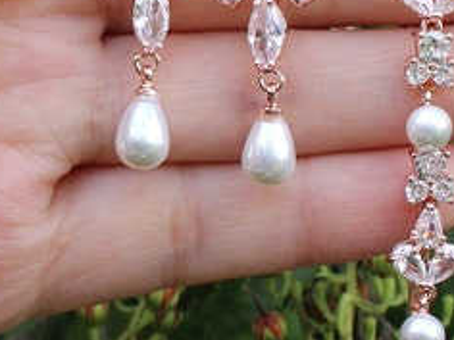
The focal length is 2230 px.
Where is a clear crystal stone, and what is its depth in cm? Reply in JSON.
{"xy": [151, 14], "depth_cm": 30.2}
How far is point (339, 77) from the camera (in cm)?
30.7
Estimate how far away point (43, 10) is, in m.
0.31
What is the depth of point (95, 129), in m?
0.31
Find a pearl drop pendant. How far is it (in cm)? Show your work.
Pixel: (143, 133)
Edges: (139, 170), (147, 89)
Span in pixels = √((147 - 139)² + (170 - 89)²) = 81 px
True span ≈ 1.1 cm
Depth = focal length × true span / span in pixels = 2230 × 1.1 / 81 = 30.3 cm
